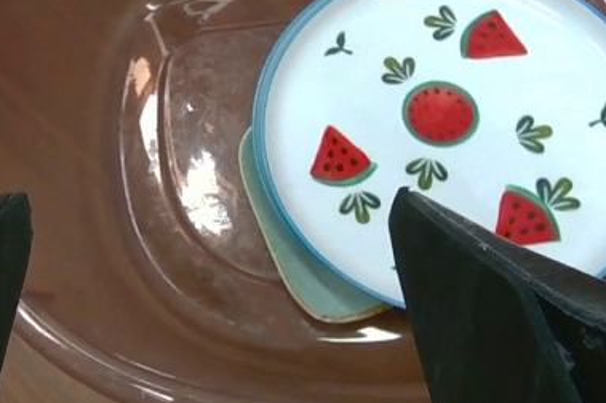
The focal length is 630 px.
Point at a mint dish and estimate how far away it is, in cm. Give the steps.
Location: (288, 274)
Opposite edges: (240, 171), (355, 320)
Size in pixels = √((355 − 240)² + (320 − 171)²) = 188 px
True size ≈ 10.7 cm
Depth = focal length × true size ÷ size in pixels = 630 × 10.7 ÷ 188 = 35.9 cm
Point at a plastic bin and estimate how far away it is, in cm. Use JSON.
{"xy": [71, 200], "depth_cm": 42.7}
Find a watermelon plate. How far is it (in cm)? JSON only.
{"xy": [464, 122], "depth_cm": 34.7}
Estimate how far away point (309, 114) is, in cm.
36.5
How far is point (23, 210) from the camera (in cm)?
14.6
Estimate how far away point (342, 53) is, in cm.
37.6
